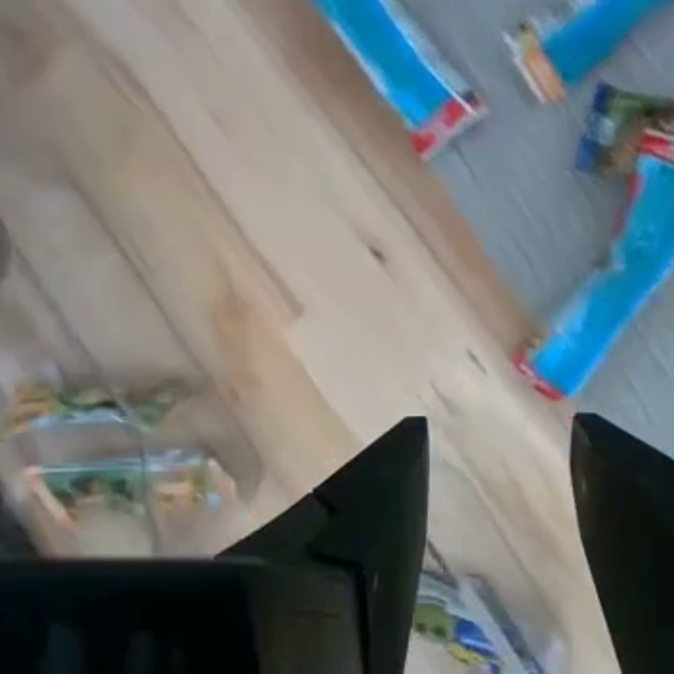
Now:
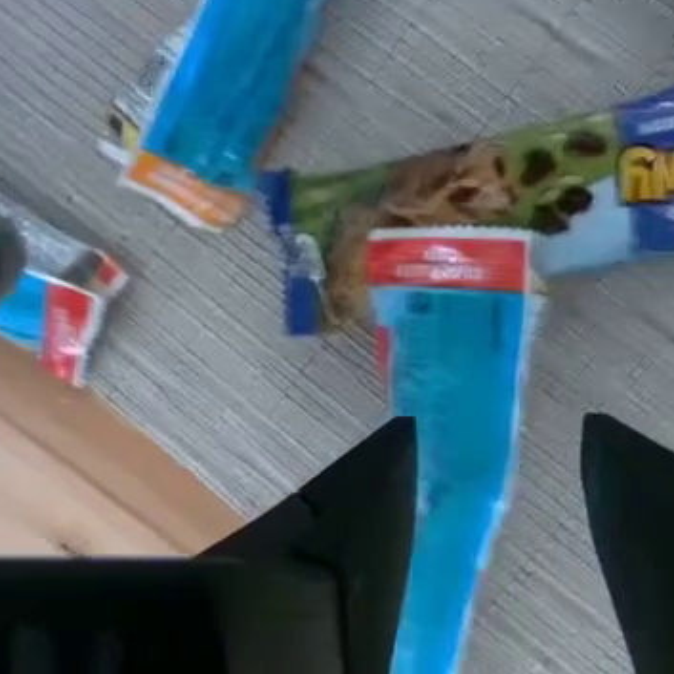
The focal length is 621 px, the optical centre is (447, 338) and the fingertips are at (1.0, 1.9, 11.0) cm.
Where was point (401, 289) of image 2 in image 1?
[657, 159]
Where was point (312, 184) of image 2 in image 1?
[625, 96]
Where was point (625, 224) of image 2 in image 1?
out of view
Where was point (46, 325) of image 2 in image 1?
[430, 118]
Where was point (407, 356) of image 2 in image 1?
[645, 192]
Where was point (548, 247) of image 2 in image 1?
out of view
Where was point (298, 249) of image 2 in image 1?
[600, 126]
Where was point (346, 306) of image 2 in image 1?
[612, 162]
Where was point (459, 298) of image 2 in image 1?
out of view
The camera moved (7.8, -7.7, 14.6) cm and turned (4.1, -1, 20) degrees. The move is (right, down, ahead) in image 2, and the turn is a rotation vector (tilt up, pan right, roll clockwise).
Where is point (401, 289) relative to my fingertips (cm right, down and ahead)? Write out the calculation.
Match in image 1: (657, 159)
Lens distortion: small
Without the rotation = (657, 159) rotated by (-4.1, 1, -20) degrees = (599, 143)
Shift in x = 599 - 401 = 198 px
Pixels from centre = 599 - 447 = 152 px
Depth = (focal length * move right - pixels from centre * move ahead) / shift = (621 * 7.8 - 152 * 14.6) / 198 = (4843.8 - 2219.2) / 198 = 2624.6 / 198 = 13.3 cm
Right of the camera = (x - centre x) * depth / focal length = (401 - 447) * 13.3 / 621 = -1.0 cm
Down from the camera = (y - centre y) * depth / focal length = (289 - 338) * 13.3 / 621 = -1.0 cm
From the fingertips = (right, down, depth) - fingertips = (-1.0, -1.0, 13.3) - (1.0, 1.9, 11.0) = (-2.0, -2.9, 2.3) cm
Would the fingertips close on that exact spot? no
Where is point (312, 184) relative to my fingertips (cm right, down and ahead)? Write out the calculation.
Match in image 1: (625, 96)
Lens distortion: small
Without the rotation = (625, 96) rotated by (-4.1, 1, -20) degrees = (548, 98)
Shift in x = 548 - 312 = 236 px
Pixels from centre = 548 - 447 = 101 px
Depth = (focal length * move right - pixels from centre * move ahead) / shift = (621 * 7.8 - 101 * 14.6) / 236 = (4843.8 - 1474.6) / 236 = 3369.2 / 236 = 14.3 cm
Right of the camera = (x - centre x) * depth / focal length = (312 - 447) * 14.3 / 621 = -3.1 cm
Down from the camera = (y - centre y) * depth / focal length = (184 - 338) * 14.3 / 621 = -3.5 cm
From the fingertips = (right, down, depth) - fingertips = (-3.1, -3.5, 14.3) - (1.0, 1.9, 11.0) = (-4.1, -5.4, 3.3) cm
Would the fingertips close on that exact spot? no
